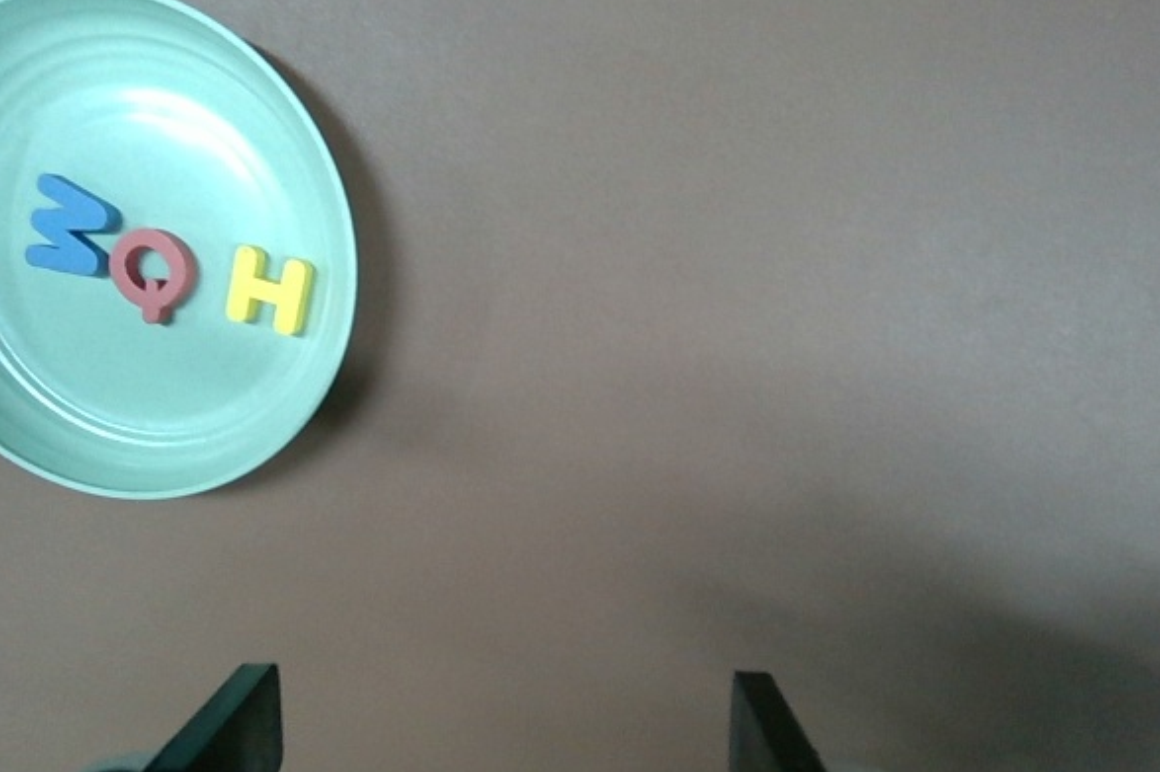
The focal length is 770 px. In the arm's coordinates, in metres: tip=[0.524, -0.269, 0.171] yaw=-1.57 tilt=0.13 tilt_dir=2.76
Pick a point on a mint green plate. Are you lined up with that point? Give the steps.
Mint green plate: pixel (95, 83)
Where the gripper would land: (551, 476)
Offset right in the image ~ -0.180 m
Offset up in the image ~ 0.167 m
Image right, in the arm's axes = (cos(yaw), sin(yaw)) = (cos(-1.57), sin(-1.57)) = (0.001, -1.000)
Image up, in the arm's axes = (-sin(yaw), cos(yaw)) = (1.000, 0.001)
Move = offset right * image right + offset up * image up = -0.180 * (0.001, -1.000) + 0.167 * (1.000, 0.001) = (0.167, 0.180) m
Goal = tip + move = (0.524, -0.269) + (0.167, 0.180) = (0.691, -0.089) m
Distance to move = sqrt(0.167**2 + 0.180**2) = 0.246 m
Lined up (within 0.02 m)? 0.246 >= 0.02, so no
